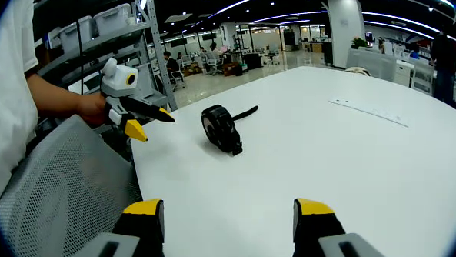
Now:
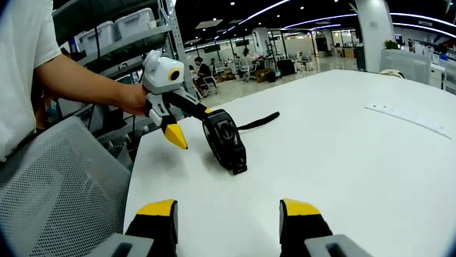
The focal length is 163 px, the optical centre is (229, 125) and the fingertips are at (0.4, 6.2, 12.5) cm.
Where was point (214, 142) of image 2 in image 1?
[215, 131]
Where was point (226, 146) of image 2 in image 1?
[226, 134]
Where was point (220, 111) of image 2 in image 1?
[218, 107]
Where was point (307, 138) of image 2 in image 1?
[284, 127]
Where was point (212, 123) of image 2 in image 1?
[215, 116]
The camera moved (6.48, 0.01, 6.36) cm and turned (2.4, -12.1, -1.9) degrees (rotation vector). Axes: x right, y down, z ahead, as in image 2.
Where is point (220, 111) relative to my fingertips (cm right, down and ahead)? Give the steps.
Match in image 1: (218, 107)
Lens distortion: small
With the camera's turn undone = (218, 107) rotated by (-2.4, 12.1, 1.9) degrees = (253, 114)
Disparity in x = 253 - 220 = 33 px
Pixels from centre = 253 - 229 = 24 px
Depth = (focal length · move right - pixels from centre · move ahead) / disparity = (163 · 6.48 - 24 · 6.36) / 33 = (1056.24 - 152.64) / 33 = 903.6 / 33 = 27.4 cm
Right of the camera ≈ -1.6 cm
Down from the camera ≈ -2.2 cm
Offset = (right, down, depth) - fingertips = (-1.6, -2.2, 27.4) - (0.4, 6.2, 12.5) = (-2.0, -8.4, 14.9) cm
If I closed now, would that point be between the fingertips? no
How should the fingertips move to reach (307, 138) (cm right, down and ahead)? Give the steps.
Match in image 1: (284, 127)
Lens distortion: too large to triangulate
Depth by eye ≈ 27.6 cm
Right of the camera ≈ 14.5 cm
Down from the camera ≈ 2.6 cm
Offset = (right, down, depth) - fingertips = (14.5, 2.6, 27.6) - (0.4, 6.2, 12.5) = (14.1, -3.6, 15.1) cm
If I closed now, would that point be between the fingertips? no
